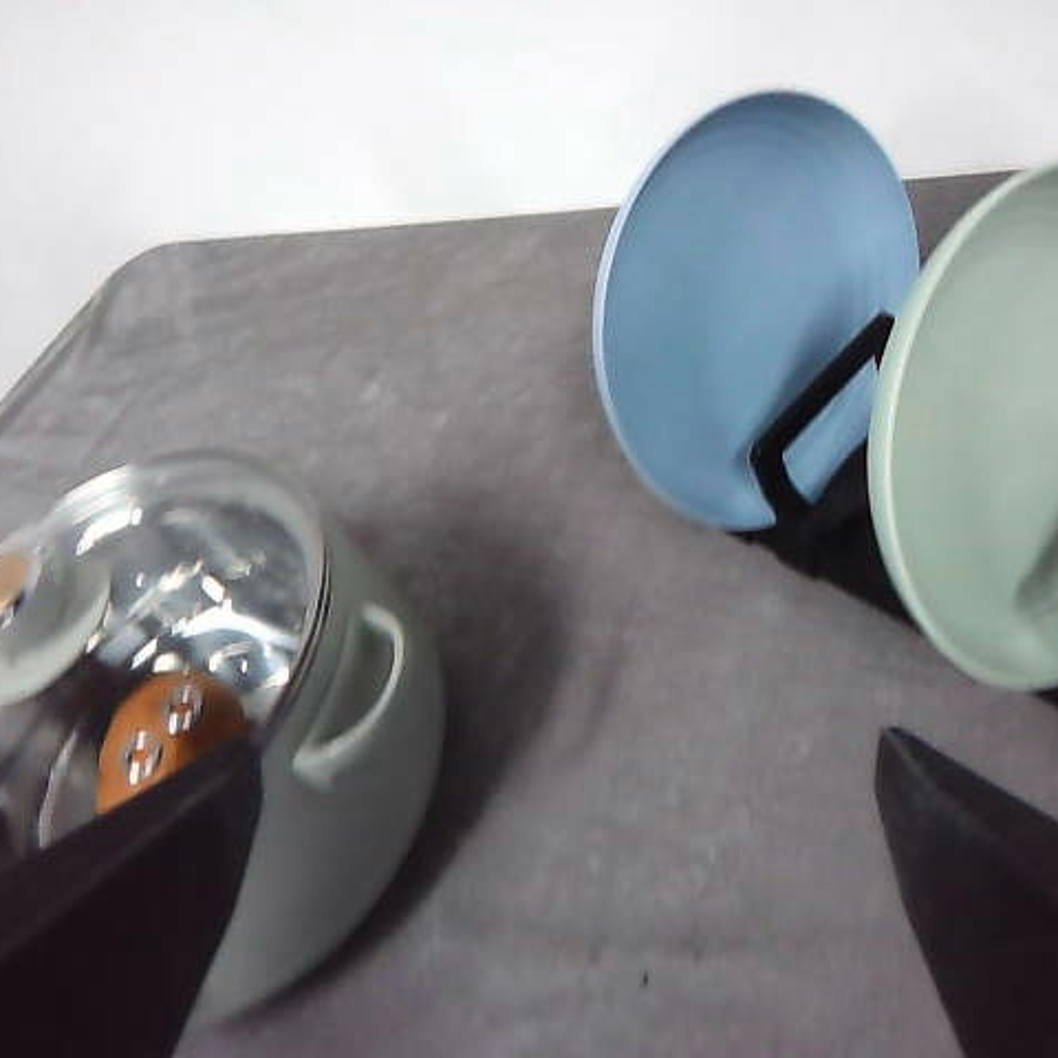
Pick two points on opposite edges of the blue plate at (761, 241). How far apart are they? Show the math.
Real size ≈ 19.4 cm
Edges: (636, 467), (844, 114)
Apparent size = sqrt((844 - 636)^2 + (467 - 114)^2) = 410 px
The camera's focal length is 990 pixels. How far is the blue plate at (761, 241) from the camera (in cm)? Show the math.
Depth = focal length * real size / apparent size = 990 * 19.4 / 410 = 46.8 cm
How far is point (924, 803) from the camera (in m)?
0.111
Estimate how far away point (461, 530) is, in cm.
62.2
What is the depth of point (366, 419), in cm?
73.0
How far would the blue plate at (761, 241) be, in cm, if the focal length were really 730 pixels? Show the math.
Depth = focal length * real size / apparent size = 730 * 19.4 / 410 = 34.5 cm
